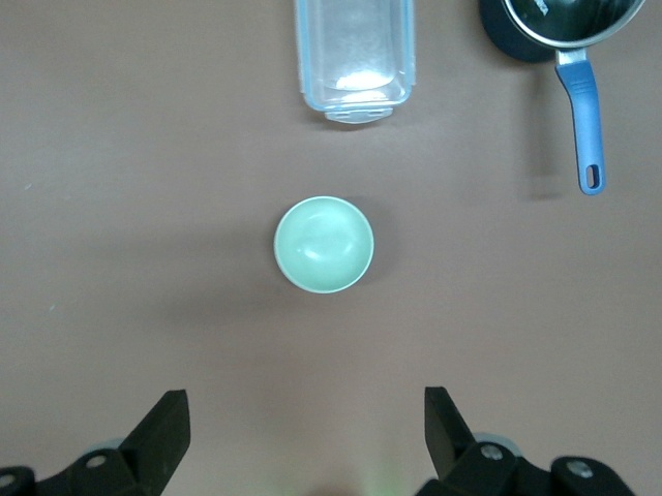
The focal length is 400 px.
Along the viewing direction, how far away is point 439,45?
53.5 cm
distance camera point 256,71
54.5 cm
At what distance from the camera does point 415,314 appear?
60.6 cm
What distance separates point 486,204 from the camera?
57.3 cm
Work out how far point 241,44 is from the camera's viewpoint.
53.8 cm
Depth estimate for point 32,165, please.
57.5 cm
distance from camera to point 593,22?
46.7 cm
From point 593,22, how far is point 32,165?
76.5 cm
